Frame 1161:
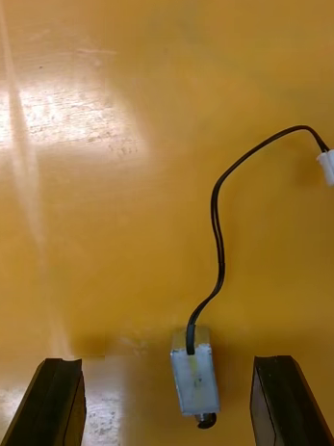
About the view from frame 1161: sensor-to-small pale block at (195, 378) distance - 10.5 cm.
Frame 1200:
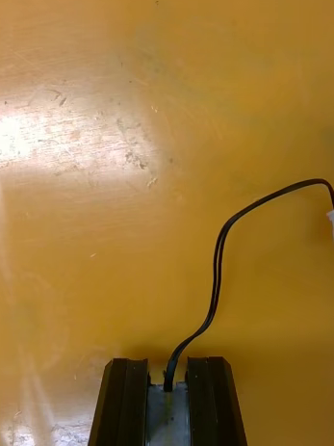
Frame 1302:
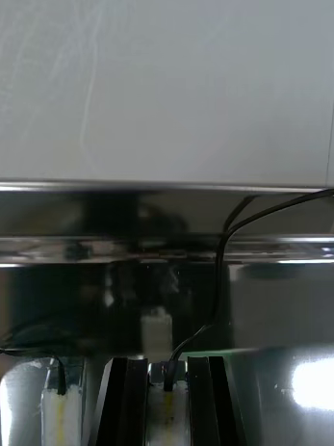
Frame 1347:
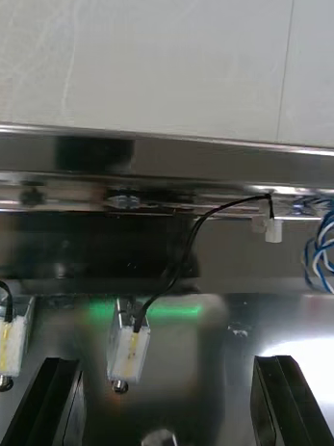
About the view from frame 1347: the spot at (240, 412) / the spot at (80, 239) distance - 10.0 cm.
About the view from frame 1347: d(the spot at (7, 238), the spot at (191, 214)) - 6.3 cm.
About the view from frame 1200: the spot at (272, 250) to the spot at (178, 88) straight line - 5.0 cm.
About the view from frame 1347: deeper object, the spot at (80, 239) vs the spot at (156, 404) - The spot at (156, 404).
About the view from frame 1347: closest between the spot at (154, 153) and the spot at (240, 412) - The spot at (154, 153).
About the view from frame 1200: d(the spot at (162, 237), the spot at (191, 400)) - 4.0 cm.
